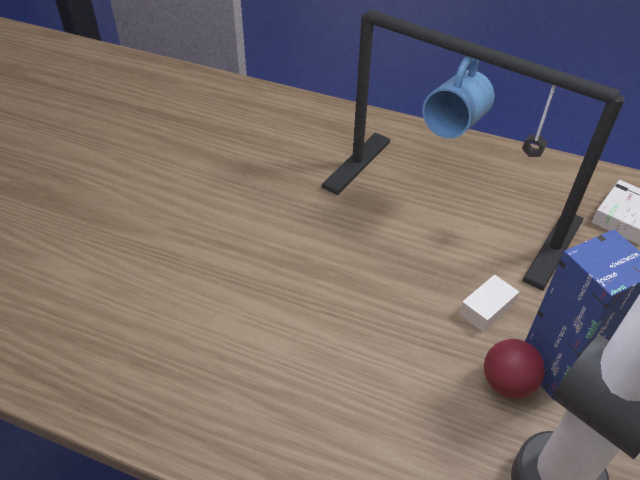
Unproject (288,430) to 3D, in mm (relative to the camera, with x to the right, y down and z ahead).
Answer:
(-35, 211, 703)

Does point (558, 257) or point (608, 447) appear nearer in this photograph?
point (608, 447)

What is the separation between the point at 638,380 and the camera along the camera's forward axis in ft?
1.586

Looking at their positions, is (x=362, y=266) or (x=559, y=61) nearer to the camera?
(x=362, y=266)

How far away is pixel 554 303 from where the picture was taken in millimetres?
673

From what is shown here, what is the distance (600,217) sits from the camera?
0.922m

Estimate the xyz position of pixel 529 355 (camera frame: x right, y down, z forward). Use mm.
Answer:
(231, 127, 698)

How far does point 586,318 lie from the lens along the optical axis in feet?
2.083

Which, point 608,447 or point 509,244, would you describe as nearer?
point 608,447

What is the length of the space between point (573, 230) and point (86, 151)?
0.767m

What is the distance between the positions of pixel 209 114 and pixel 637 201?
703mm

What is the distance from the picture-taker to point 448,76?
282.2 centimetres

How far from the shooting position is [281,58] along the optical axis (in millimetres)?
2906

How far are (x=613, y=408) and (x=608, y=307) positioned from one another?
135 mm

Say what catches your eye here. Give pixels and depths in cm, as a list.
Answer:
- block (488,303): 79.7 cm
- ball (514,368): 69.3 cm

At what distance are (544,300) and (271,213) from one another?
419 mm

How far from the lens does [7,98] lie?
3.725ft

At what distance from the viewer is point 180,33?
6.362 ft
